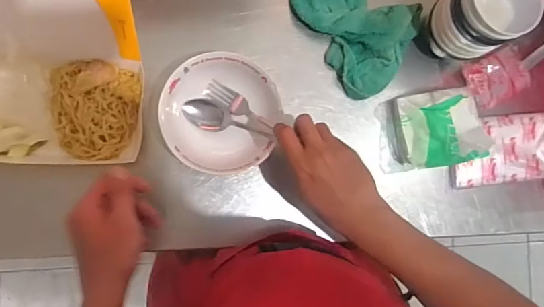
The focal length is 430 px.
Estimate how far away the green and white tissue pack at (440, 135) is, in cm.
56.8
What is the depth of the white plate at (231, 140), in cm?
54.1
